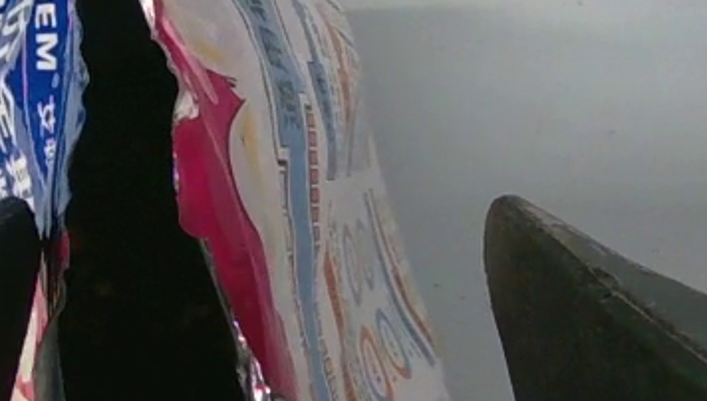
Prompt: How far from the camera would you say the point at (x=471, y=197) is?
Response: Around 47.2 centimeters

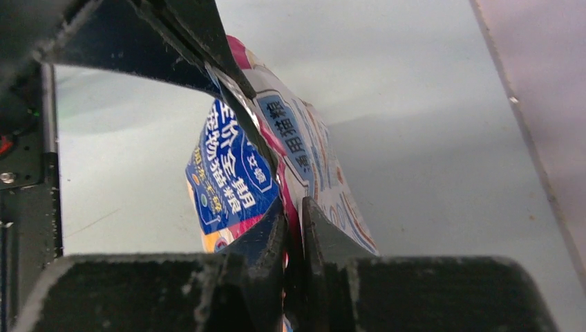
Prompt: How far from the camera would you say the point at (x=403, y=133) is?
Response: Around 46.7 centimeters

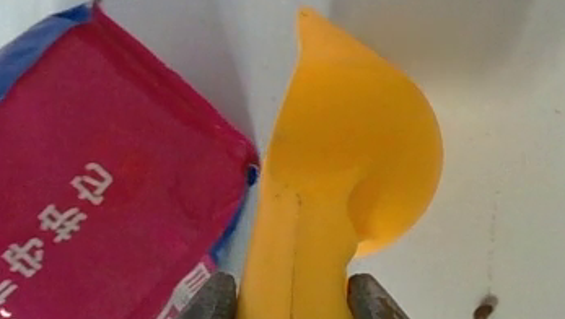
Prompt: How far from the camera would you say the point at (x=435, y=49) is?
Response: Around 23.5 centimeters

